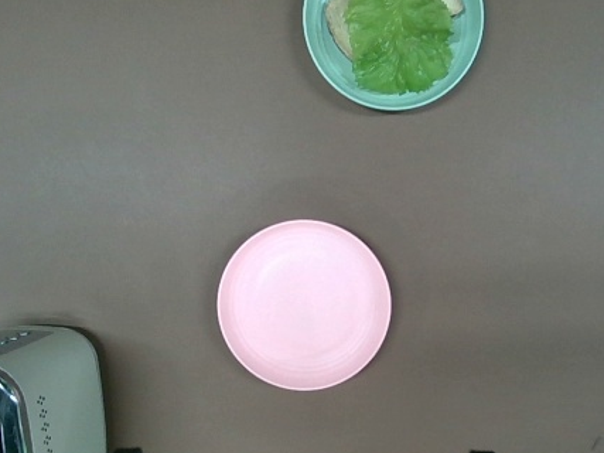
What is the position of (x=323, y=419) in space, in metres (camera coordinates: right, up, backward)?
(0.026, -0.234, -0.647)

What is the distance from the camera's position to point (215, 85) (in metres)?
0.65

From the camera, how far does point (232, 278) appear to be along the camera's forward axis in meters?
0.64

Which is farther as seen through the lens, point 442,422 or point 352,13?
point 442,422

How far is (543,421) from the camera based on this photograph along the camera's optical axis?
631mm

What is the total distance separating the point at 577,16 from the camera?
0.62 m

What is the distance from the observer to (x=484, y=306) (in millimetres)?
634

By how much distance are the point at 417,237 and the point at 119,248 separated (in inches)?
13.78

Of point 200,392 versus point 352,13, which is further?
point 200,392

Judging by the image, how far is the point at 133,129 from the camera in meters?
0.65

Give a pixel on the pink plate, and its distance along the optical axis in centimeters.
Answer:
(304, 305), 64.3 centimeters

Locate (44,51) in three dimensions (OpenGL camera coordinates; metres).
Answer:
(-0.289, 0.196, -0.657)

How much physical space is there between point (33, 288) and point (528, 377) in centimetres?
60.1

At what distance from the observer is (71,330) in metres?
0.65

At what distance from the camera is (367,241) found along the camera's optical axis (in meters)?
0.64

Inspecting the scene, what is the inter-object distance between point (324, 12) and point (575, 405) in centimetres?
54.6

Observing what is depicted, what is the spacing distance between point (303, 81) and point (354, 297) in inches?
10.04
